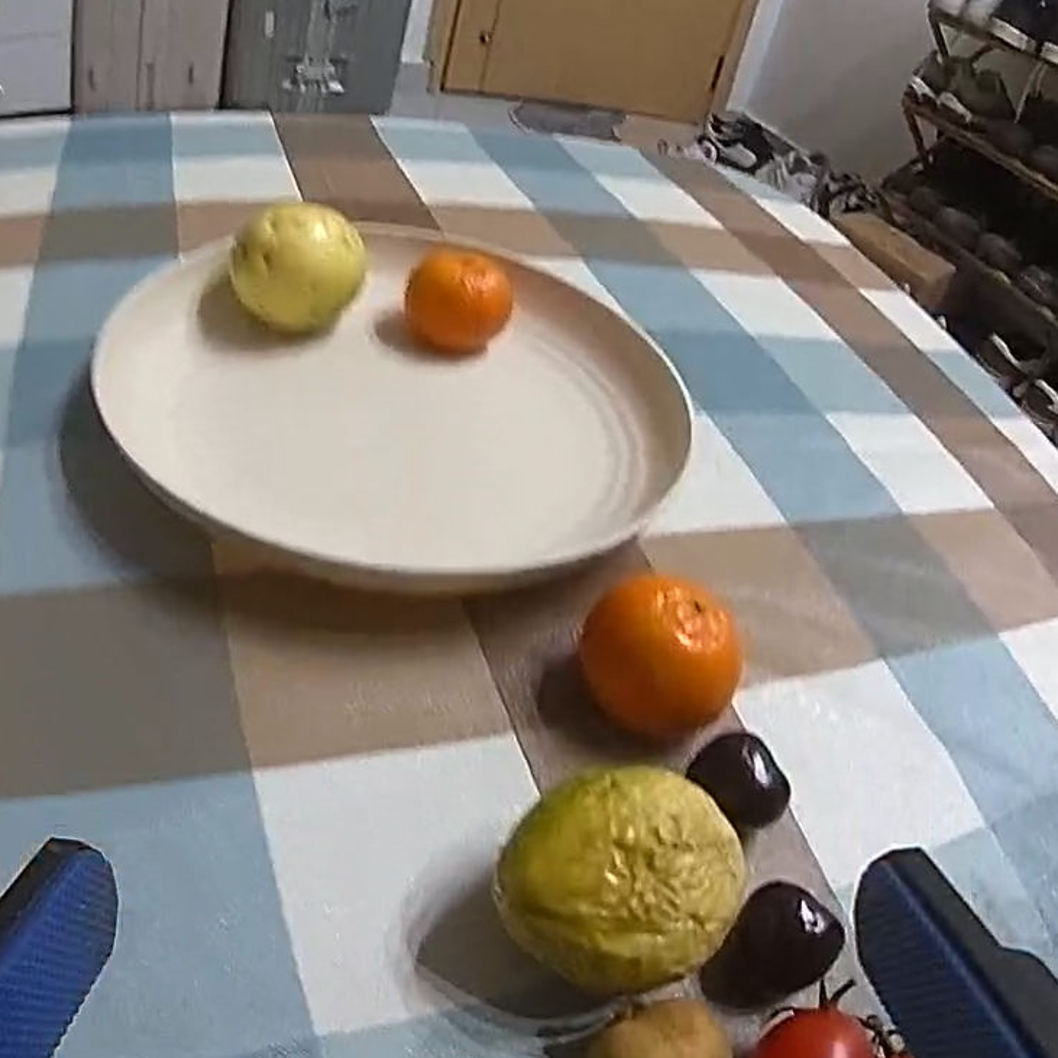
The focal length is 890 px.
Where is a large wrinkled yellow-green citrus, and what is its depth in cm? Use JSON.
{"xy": [623, 882], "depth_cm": 17.0}
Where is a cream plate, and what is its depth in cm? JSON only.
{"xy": [365, 456], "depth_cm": 30.9}
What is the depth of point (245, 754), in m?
0.224
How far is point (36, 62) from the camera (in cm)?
141.5
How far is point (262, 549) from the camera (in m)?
0.240
